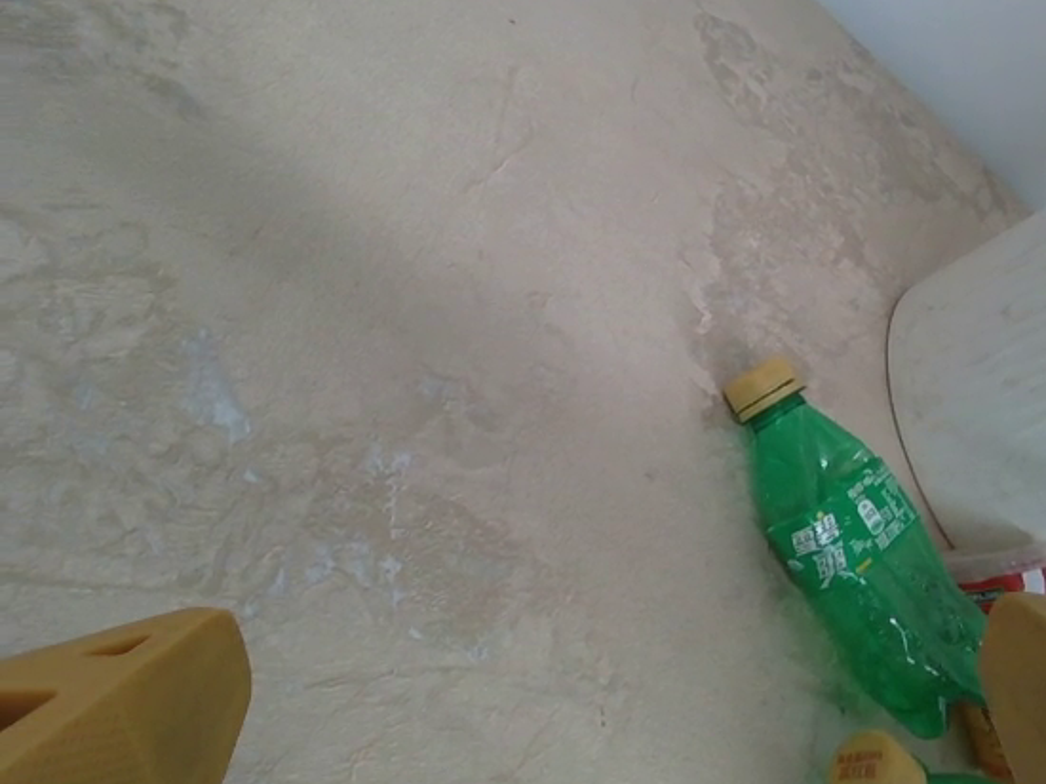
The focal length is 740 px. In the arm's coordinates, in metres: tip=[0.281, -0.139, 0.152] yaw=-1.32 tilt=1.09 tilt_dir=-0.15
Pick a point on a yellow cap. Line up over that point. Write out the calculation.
Yellow cap: at (771, 381)
Where the gripper would land: (284, 699)
Error right in the picture ≈ 0.162 m
Error up in the picture ≈ 0.130 m
Picture right, in the arm's axes = (cos(yaw), sin(yaw)) = (cos(-1.32), sin(-1.32)) = (0.248, -0.969)
Picture up, in the arm's axes = (-sin(yaw), cos(yaw)) = (0.969, 0.248)
Move = error right · picture right + error up · picture up = 0.162 · (0.248, -0.969) + 0.130 · (0.969, 0.248) = (0.166, -0.125) m
Target = tip + move = (0.281, -0.139) + (0.166, -0.125) = (0.447, -0.264) m
Length of the move = √(0.166² + (-0.125)²) = 0.208 m
Already lined up (within 0.02 m)? 0.208 ≥ 0.02, so no
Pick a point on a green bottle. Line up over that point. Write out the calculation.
Green bottle: at (843, 528)
Where the gripper would land: (284, 699)
Error right in the picture ≈ 0.185 m
Error up in the picture ≈ 0.069 m
Picture right, in the arm's axes = (cos(yaw), sin(yaw)) = (cos(-1.32), sin(-1.32)) = (0.248, -0.969)
Picture up, in the arm's axes = (-sin(yaw), cos(yaw)) = (0.969, 0.248)
Move = error right · picture right + error up · picture up = 0.185 · (0.248, -0.969) + 0.069 · (0.969, 0.248) = (0.113, -0.162) m
Target = tip + move = (0.281, -0.139) + (0.113, -0.162) = (0.394, -0.301) m
Length of the move = √(0.113² + (-0.162)²) = 0.198 m
Already lined up (within 0.02 m)? 0.198 ≥ 0.02, so no
